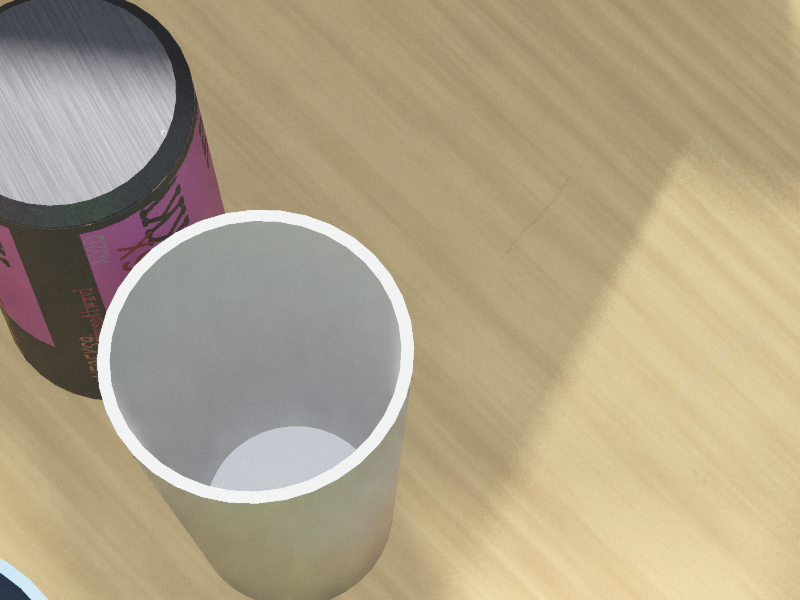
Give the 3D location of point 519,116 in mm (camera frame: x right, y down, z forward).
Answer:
(34, -52, 933)

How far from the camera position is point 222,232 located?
0.802 m

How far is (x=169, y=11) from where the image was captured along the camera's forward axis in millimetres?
953

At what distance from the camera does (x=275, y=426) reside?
0.894 meters

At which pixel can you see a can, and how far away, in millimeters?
(89, 170), 797 millimeters

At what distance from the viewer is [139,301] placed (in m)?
0.801

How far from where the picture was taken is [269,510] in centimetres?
77.8

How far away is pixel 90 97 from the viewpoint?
80.5 cm

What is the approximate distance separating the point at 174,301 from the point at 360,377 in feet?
0.199

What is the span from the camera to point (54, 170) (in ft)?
2.617

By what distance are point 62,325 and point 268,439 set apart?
73 millimetres

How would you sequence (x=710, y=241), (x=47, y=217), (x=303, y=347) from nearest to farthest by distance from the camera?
(x=47, y=217) < (x=303, y=347) < (x=710, y=241)

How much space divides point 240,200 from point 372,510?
0.447ft

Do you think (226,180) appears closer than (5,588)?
No

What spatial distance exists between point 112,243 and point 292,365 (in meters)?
0.076

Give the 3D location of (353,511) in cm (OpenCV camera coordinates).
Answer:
(-1.1, 5.2, 80.9)

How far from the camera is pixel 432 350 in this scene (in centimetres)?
90.6

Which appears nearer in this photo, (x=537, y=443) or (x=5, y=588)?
(x=5, y=588)
